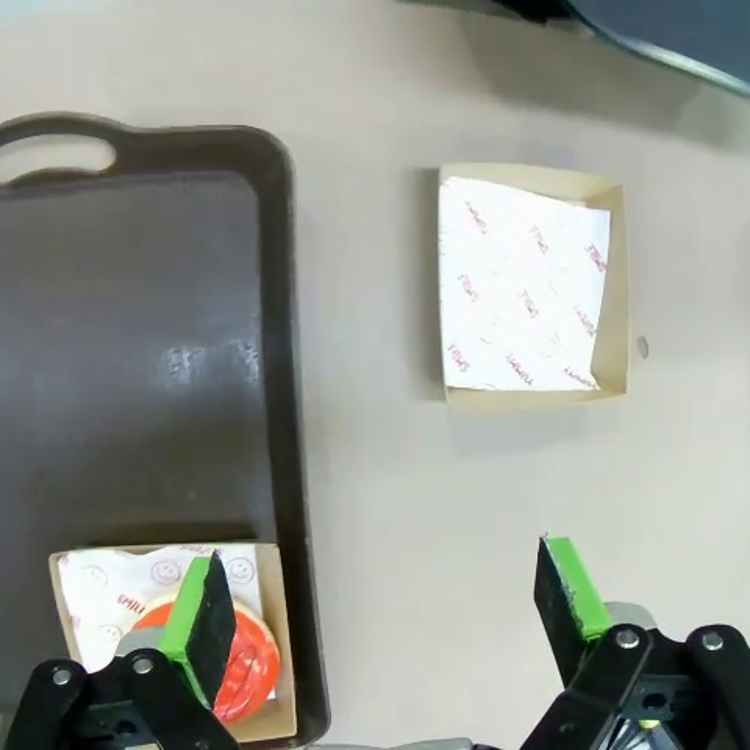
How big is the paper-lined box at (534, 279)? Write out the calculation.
Actual size ≈ 15.5 cm
Endpoints: (534, 166), (534, 407)
Size in pixels = 407 - 166 = 241 px
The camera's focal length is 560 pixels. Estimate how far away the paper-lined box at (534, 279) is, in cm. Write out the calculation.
Distance = focal length · actual size / size in pixels = 560 · 15.5 / 241 = 36.0 cm
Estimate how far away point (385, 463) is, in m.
0.345
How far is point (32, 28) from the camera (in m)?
0.253
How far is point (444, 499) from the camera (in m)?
0.359
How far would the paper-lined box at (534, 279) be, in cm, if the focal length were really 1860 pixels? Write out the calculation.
Distance = focal length · actual size / size in pixels = 1860 · 15.5 / 241 = 119.6 cm
